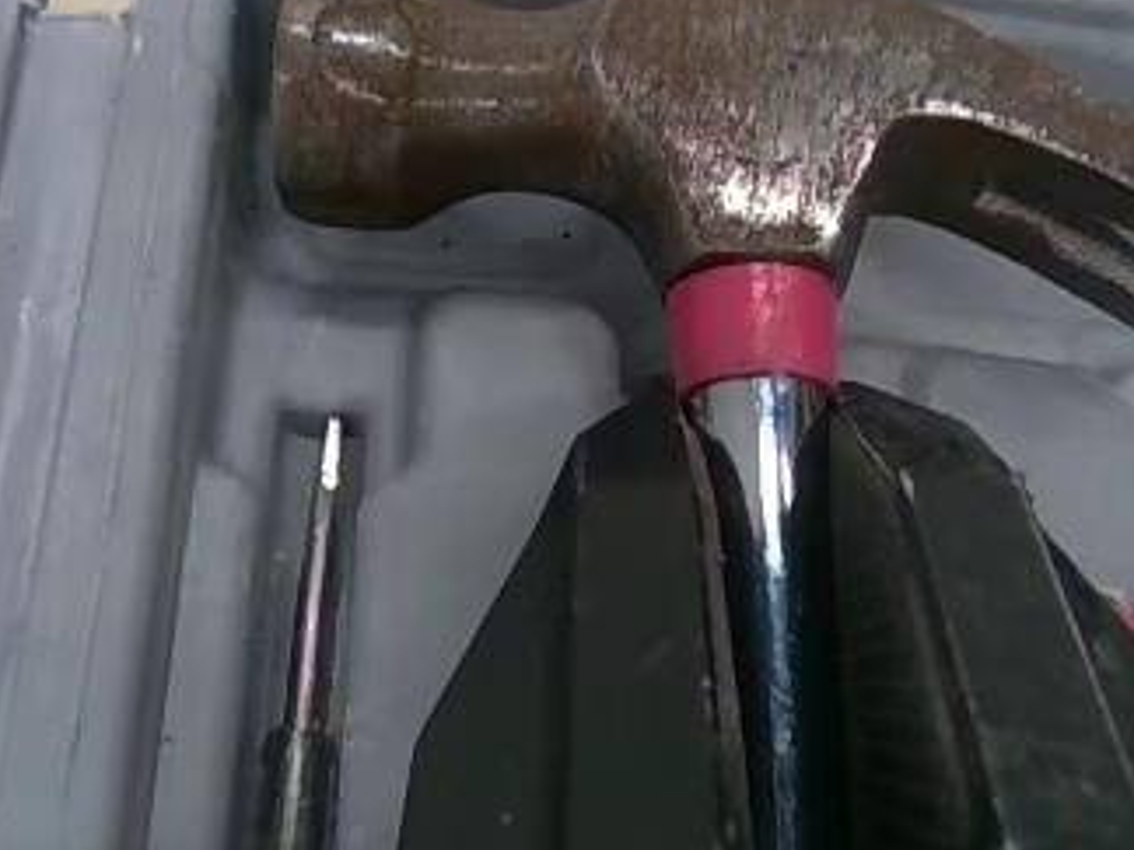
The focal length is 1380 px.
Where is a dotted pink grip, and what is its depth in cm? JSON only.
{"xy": [747, 320], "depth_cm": 9.8}
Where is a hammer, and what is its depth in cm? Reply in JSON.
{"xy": [740, 110], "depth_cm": 10.2}
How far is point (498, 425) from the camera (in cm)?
10.6
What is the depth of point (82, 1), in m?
0.13
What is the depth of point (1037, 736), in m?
0.06
